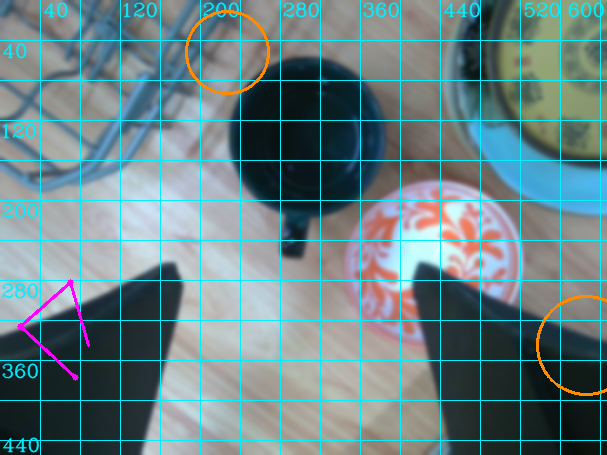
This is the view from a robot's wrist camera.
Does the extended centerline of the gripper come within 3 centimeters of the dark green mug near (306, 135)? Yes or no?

no

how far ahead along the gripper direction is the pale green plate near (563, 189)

Approximately 11.1 centimeters.

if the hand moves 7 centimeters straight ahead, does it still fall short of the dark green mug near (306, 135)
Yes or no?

yes

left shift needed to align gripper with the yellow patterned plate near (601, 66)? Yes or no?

no

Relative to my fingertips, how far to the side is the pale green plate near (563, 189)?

Should be 18.0 centimeters to the right.

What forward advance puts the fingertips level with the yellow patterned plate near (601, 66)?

16.5 centimeters in the pointing direction.

